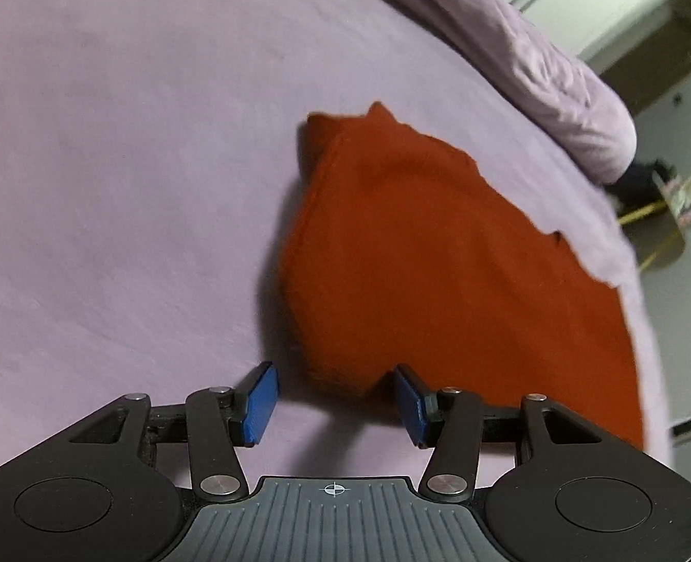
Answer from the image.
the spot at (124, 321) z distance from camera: 5 in
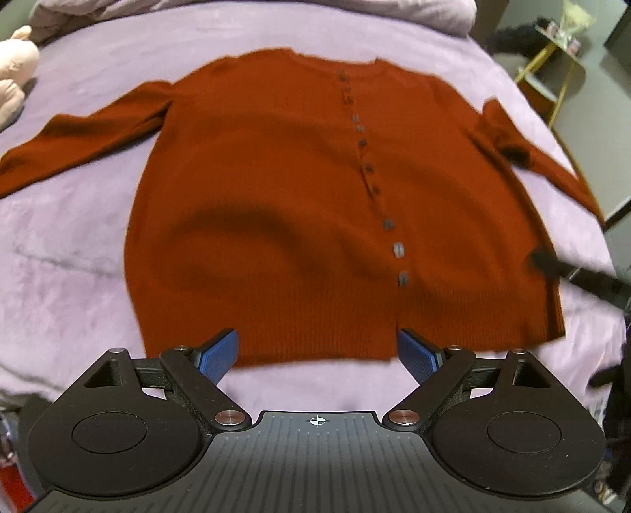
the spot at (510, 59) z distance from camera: 59 in
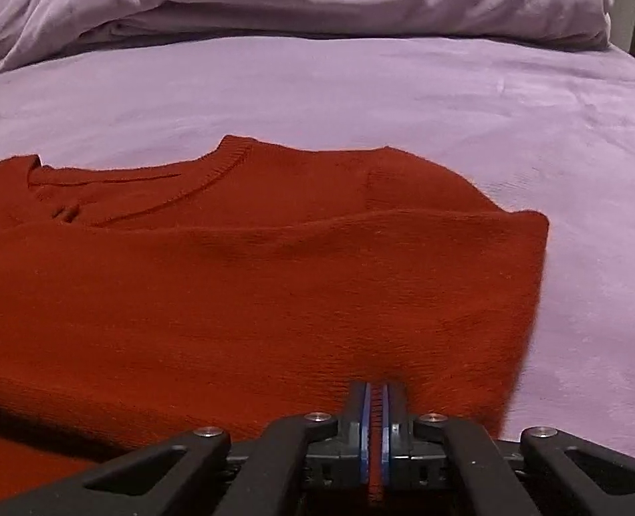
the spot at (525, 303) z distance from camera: 7 in
